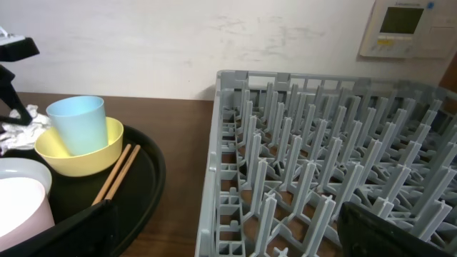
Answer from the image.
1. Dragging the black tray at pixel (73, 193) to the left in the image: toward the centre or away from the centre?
Away from the centre.
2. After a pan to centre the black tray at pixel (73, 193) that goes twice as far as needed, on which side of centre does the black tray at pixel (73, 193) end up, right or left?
Right.
